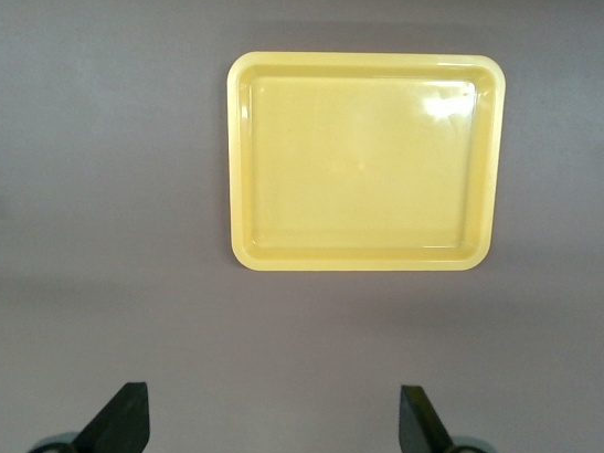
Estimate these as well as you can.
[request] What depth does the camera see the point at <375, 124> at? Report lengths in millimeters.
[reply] 545
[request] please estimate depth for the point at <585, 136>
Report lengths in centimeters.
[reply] 55.1
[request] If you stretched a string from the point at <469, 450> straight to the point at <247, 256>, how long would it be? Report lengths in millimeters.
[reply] 454
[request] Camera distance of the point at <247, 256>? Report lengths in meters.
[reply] 0.544
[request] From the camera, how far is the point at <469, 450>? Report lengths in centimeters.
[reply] 10.4
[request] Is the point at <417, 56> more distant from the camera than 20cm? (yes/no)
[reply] yes
